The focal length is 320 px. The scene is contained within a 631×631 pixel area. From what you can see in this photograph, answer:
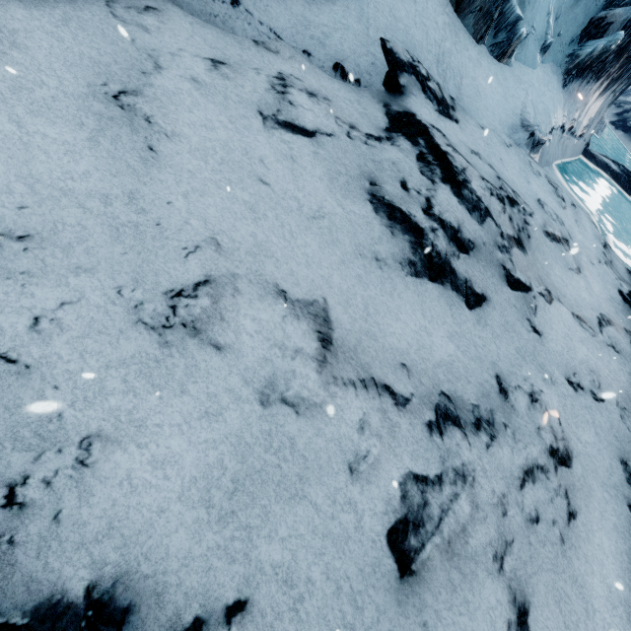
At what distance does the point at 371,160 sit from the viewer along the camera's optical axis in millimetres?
5676

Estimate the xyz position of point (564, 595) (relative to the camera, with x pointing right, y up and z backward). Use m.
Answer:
(2.94, -3.30, -3.73)

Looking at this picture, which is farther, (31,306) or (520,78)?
(520,78)

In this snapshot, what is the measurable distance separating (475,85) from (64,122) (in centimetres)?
1114

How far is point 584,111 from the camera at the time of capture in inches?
583

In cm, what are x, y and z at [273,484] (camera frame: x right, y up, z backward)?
(-36, -145, -271)

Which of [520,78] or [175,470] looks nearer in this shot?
[175,470]

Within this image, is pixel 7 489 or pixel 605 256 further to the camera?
pixel 605 256

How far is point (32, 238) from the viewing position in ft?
9.07

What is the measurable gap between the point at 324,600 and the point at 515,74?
618 inches

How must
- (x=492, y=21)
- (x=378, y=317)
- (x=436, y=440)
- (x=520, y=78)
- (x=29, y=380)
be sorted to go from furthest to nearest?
(x=520, y=78) → (x=492, y=21) → (x=378, y=317) → (x=436, y=440) → (x=29, y=380)

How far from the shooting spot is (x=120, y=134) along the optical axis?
3684mm

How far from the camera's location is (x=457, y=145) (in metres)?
7.60

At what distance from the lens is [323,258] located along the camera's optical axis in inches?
171

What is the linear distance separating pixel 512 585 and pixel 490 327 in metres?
3.49

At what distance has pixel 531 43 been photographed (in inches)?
456

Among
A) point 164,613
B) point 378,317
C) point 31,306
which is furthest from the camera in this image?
point 378,317

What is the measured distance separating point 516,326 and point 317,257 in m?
4.01

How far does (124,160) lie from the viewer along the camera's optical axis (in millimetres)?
3559

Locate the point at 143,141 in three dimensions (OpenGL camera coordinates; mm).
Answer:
(-2057, 2080, -3771)

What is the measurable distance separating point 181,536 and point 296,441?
3.66ft

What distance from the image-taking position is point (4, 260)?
259 centimetres

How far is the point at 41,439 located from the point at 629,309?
492 inches
